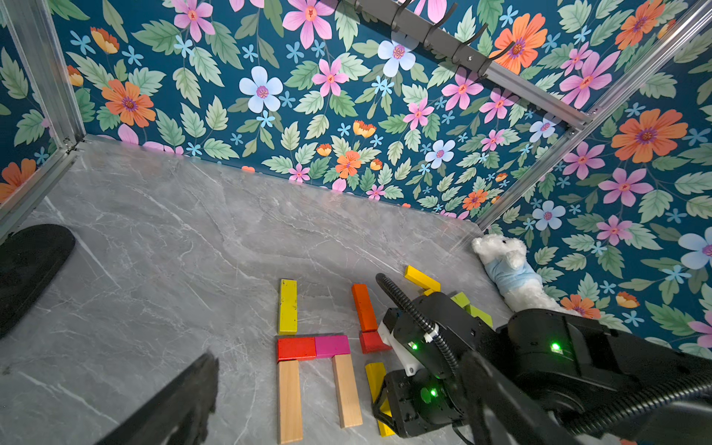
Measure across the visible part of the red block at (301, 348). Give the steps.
Actual size ≈ 5.8 cm
Edges: (277, 349), (315, 348)
Size in pixels = sqrt((315 - 277)^2 + (349 - 348)^2) = 38 px
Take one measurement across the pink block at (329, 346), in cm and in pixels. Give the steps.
Actual size ≈ 5.7 cm
Edges: (315, 347), (349, 345)
Size in pixels = sqrt((349 - 315)^2 + (347 - 345)^2) = 34 px
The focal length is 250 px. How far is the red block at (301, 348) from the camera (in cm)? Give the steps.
Depth = focal length * actual size / size in pixels = 250 * 5.8 / 38 = 38.2 cm
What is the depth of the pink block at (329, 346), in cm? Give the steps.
Depth = focal length * actual size / size in pixels = 250 * 5.7 / 34 = 41.9 cm
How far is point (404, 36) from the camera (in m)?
0.499
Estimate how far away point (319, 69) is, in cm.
51.8
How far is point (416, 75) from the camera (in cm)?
55.4
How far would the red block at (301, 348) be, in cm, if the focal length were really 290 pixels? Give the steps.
Depth = focal length * actual size / size in pixels = 290 * 5.8 / 38 = 44.3 cm
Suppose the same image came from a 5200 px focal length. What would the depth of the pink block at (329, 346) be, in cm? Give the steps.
Depth = focal length * actual size / size in pixels = 5200 * 5.7 / 34 = 871.8 cm
